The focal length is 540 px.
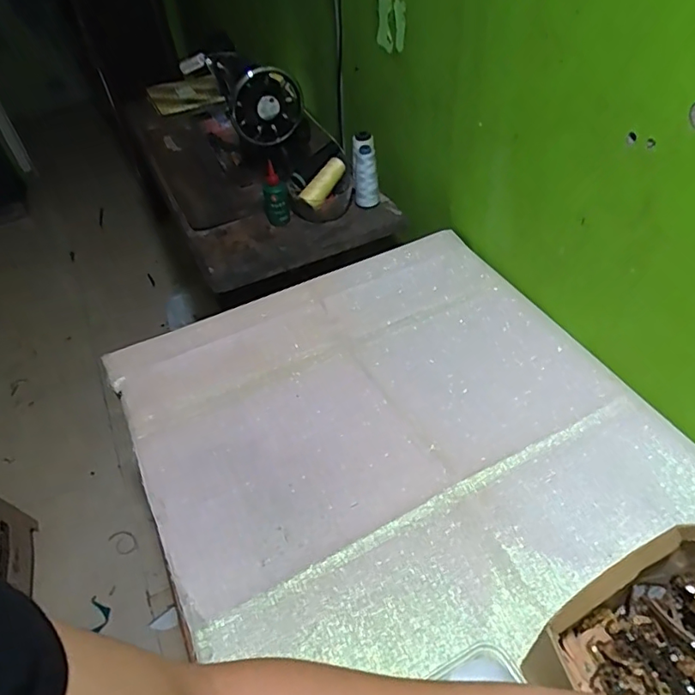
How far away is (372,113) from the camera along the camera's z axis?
126.5cm

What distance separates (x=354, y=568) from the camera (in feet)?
1.86

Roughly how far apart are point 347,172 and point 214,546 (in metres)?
0.73

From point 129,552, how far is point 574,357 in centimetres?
121.7

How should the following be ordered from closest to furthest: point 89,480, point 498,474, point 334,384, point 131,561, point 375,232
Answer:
point 498,474
point 334,384
point 375,232
point 131,561
point 89,480

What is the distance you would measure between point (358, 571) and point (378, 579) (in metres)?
0.02

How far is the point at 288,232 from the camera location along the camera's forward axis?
101.1cm

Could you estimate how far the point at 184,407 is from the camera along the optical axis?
0.73 meters

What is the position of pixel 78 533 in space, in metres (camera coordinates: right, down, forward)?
(-0.743, 0.513, 1.479)

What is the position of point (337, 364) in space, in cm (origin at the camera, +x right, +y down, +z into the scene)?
(-1.4, 2.4, 76.8)

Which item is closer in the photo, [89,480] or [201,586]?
[201,586]

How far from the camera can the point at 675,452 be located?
0.64 meters

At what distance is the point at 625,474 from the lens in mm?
627

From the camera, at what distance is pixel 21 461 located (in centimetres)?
167.6

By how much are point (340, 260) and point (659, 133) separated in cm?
55.8

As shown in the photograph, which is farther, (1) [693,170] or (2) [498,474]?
(2) [498,474]

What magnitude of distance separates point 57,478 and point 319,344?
1.26 m

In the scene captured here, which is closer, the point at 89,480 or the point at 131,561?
the point at 131,561

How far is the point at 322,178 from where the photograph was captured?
1.02 metres

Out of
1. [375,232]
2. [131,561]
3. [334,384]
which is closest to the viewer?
[334,384]

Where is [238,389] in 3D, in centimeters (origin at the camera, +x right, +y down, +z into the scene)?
(-15.3, 5.8, 74.7)

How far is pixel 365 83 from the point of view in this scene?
118.9 cm

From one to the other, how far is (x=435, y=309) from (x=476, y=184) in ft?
0.82
